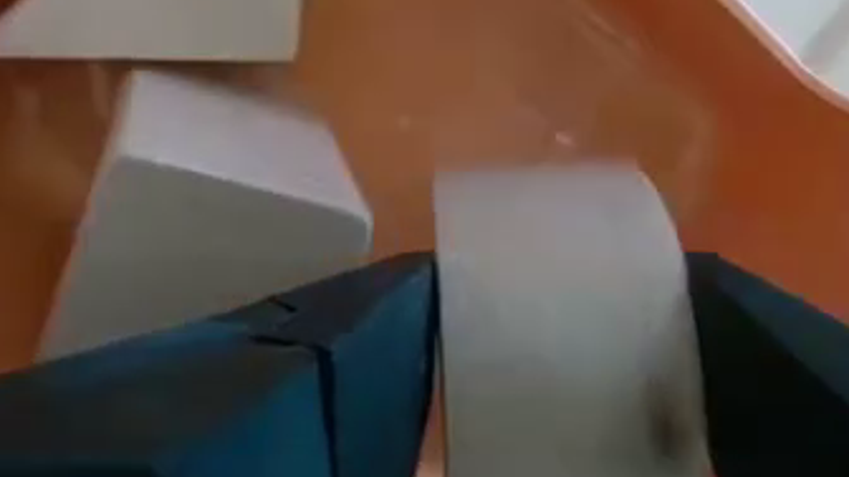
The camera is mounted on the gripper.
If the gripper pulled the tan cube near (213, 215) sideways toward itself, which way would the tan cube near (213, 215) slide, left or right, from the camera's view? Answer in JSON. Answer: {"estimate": "right"}
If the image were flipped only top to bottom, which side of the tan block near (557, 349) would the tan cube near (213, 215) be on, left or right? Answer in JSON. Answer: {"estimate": "left"}
